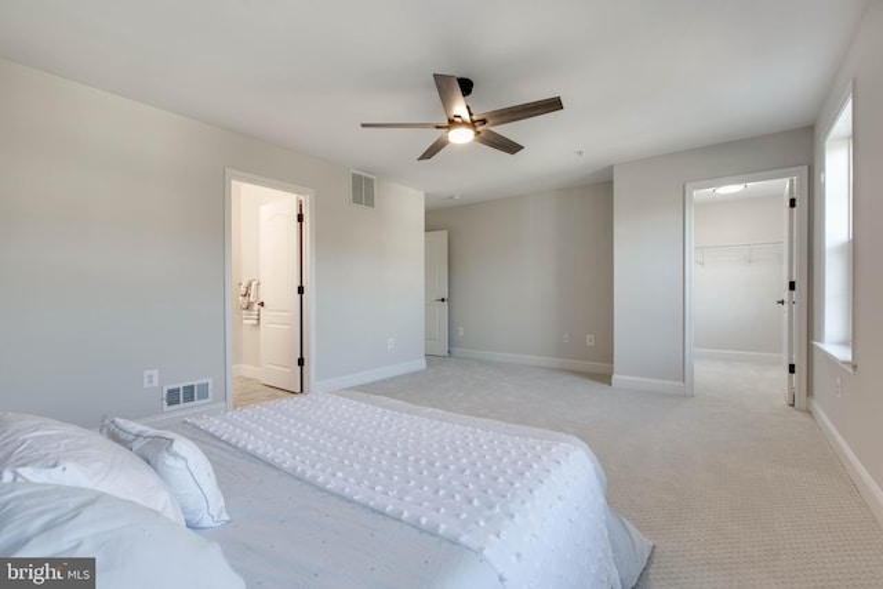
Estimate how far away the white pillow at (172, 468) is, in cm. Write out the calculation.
Edges: (116, 417), (217, 526)
True span ≈ 34.5 cm
Span in pixels = sqrt((217 - 116)^2 + (526 - 417)^2) = 149 px
Focal length ≈ 390 px
Depth = focal length * true span / span in pixels = 390 * 34.5 / 149 = 90.3 cm
